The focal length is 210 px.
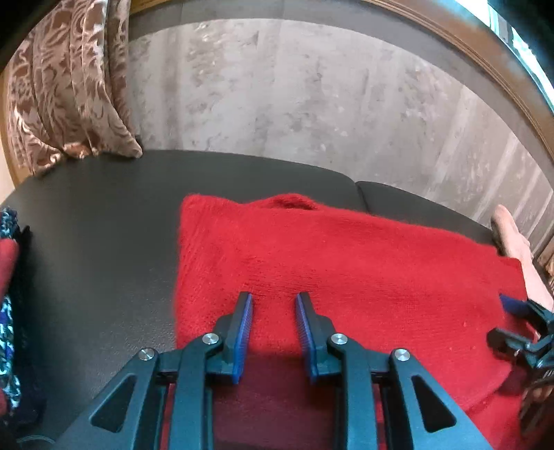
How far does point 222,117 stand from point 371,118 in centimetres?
27.2

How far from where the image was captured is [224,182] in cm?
28.5

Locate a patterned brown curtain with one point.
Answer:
[69, 86]

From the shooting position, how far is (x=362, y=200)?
297 mm

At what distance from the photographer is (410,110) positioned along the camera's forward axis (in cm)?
26.0

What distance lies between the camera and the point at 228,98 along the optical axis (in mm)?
323

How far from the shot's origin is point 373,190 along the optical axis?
0.329 meters

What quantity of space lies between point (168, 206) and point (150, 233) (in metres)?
0.050

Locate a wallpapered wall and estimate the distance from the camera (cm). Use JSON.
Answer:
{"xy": [311, 86], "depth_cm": 28.4}

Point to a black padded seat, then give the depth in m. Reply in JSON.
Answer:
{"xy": [103, 225], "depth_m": 0.203}

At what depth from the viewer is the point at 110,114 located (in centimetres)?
25.2

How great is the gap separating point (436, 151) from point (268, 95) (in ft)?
1.092

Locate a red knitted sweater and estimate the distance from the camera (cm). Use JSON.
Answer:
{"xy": [346, 256], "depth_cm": 18.5}

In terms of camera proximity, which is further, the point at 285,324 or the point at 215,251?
the point at 215,251

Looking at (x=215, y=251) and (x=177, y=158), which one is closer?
(x=215, y=251)

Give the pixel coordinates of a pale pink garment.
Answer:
(512, 235)

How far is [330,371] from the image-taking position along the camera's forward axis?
0.230 ft

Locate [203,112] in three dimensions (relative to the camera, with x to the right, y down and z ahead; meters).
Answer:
(-0.132, -0.248, 0.347)

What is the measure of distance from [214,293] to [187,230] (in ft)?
0.255

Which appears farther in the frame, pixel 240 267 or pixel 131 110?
pixel 131 110

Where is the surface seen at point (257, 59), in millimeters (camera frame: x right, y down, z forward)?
(-25, -305, 263)

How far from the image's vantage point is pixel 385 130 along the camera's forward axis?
30.2 centimetres
